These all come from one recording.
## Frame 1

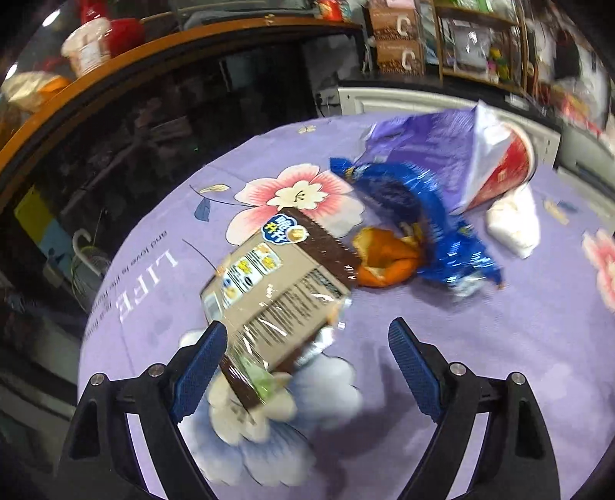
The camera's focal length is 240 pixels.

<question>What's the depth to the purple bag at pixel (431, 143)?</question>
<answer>5.8 inches</answer>
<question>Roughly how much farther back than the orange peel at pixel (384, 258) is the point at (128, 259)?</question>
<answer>3.9 inches</answer>
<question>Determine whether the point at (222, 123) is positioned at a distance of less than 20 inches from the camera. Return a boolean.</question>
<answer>false</answer>
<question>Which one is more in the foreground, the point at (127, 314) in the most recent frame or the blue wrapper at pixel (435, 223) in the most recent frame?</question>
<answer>the blue wrapper at pixel (435, 223) in the most recent frame</answer>
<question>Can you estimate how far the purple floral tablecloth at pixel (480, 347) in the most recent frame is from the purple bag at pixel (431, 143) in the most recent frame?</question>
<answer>6.0 inches</answer>
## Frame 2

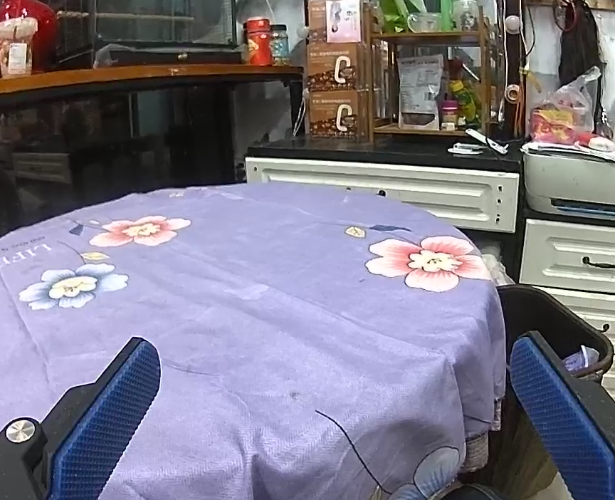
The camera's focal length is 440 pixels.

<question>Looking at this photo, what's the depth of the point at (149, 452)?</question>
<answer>9.6 inches</answer>
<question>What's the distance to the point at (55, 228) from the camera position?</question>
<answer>27.4 inches</answer>
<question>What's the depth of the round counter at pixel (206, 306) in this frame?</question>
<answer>17.0 inches</answer>
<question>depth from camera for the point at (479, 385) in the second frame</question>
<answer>14.3 inches</answer>
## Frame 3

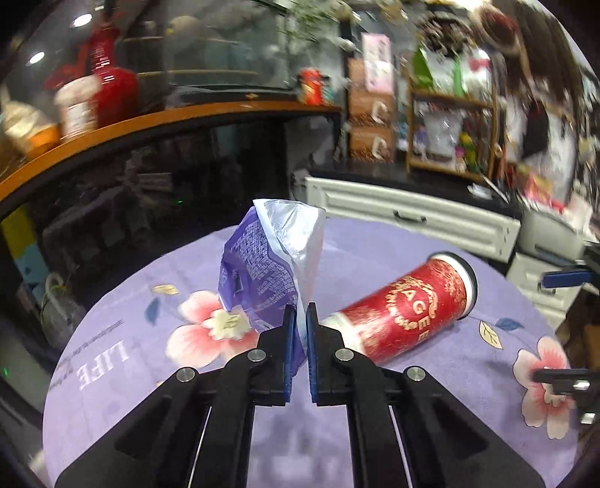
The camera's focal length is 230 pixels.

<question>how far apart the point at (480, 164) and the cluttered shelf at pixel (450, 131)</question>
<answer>8.1 inches</answer>
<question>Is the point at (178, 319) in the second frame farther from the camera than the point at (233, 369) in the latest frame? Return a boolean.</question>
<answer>true</answer>
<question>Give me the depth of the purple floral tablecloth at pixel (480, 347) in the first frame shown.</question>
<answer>4.7 inches</answer>
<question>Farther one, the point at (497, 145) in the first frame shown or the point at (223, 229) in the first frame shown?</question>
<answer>the point at (223, 229) in the first frame shown</answer>
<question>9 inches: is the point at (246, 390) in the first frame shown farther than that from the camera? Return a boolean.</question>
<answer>false</answer>
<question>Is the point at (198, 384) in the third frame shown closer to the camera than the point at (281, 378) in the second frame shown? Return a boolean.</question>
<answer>true</answer>
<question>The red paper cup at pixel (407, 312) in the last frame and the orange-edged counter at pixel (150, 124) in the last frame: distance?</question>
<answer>19.6 inches</answer>
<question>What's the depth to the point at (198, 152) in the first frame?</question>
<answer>50.7 inches</answer>
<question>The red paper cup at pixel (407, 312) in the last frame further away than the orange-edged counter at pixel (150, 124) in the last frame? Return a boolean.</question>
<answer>false</answer>
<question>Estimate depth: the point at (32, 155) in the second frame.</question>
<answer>76.5 inches</answer>
